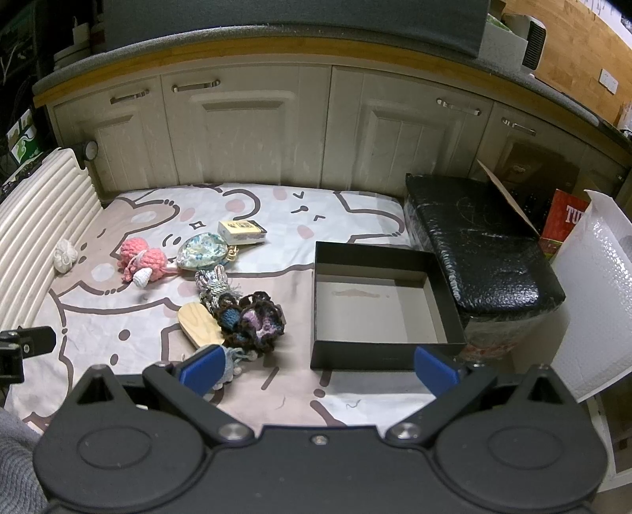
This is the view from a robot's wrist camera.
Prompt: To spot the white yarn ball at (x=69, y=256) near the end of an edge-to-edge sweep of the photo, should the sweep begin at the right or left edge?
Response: Right.

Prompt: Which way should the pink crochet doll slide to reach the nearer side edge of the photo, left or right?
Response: Left.

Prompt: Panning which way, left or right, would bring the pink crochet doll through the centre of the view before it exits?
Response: Left.

